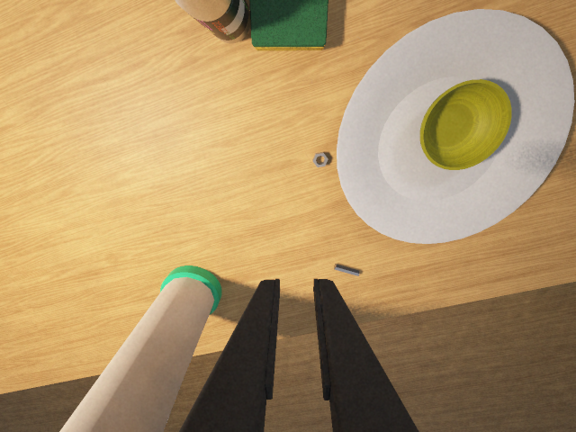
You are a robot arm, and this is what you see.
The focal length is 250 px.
true distance the bowl at pixel (465, 124) to the nut at pixel (319, 164) = 16.6cm
the spot at pixel (72, 389) vs the nut at pixel (319, 164) farther = The spot at pixel (72, 389)
excess range of the spot at pixel (54, 264) relative to the plate at pixel (400, 103) = 11.3cm
far object the bowl at pixel (465, 124) vs the spot at pixel (47, 312) = The spot at pixel (47, 312)
the plate at pixel (400, 103) to the spot at pixel (542, 295) straight line = 185.3cm
farther from camera (the spot at pixel (123, 55) vs the spot at pixel (568, 191)) = The spot at pixel (568, 191)
the spot at pixel (547, 101) → the spot at pixel (72, 389) length = 297.1cm
depth to the spot at pixel (547, 101) = 26.1cm
